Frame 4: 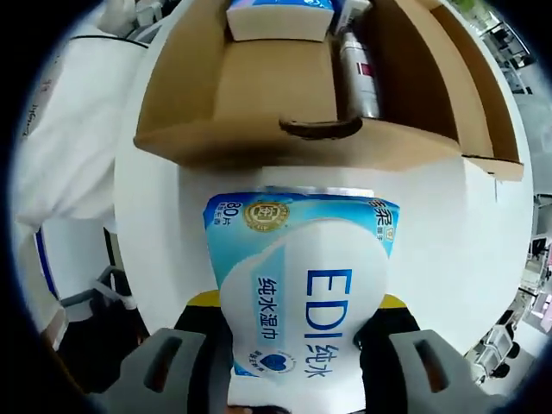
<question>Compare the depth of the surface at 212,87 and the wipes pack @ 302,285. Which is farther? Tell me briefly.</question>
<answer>The surface at 212,87 lies farther out.</answer>
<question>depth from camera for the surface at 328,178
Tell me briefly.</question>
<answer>Depth: 0.142 m.</answer>
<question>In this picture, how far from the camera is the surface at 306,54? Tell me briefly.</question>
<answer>Approximately 0.132 m.</answer>
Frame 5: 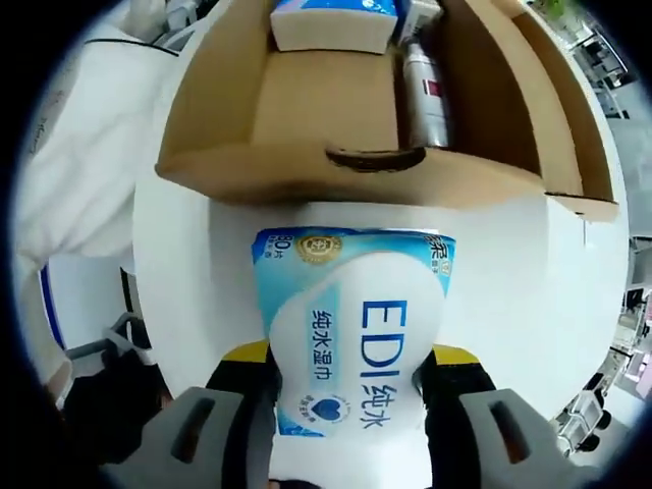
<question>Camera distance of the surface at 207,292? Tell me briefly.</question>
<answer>Close to 0.142 m.</answer>
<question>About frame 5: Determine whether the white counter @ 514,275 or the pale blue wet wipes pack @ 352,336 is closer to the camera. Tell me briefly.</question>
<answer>Going with the pale blue wet wipes pack.</answer>
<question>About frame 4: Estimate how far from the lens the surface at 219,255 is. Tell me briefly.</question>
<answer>Somewhere near 0.071 m.</answer>
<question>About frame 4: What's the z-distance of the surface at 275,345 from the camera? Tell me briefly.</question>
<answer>Its depth is about 0.066 m.</answer>
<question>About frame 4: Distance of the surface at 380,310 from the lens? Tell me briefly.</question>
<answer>It's about 0.070 m away.</answer>
